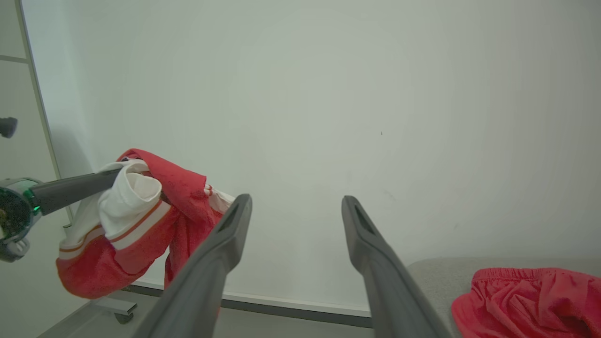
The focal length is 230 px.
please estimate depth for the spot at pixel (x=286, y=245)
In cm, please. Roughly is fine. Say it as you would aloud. Seventy-two centimetres.
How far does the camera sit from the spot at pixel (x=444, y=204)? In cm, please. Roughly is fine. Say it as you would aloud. Fifty-six centimetres.
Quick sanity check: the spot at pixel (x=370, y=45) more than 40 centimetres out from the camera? Yes.
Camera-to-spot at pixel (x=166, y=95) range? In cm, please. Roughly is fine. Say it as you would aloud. Sixty-nine centimetres.
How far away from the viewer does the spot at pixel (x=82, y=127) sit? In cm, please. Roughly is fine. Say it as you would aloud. Eighty-three centimetres.
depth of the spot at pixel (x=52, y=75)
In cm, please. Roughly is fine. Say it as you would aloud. Eighty centimetres.
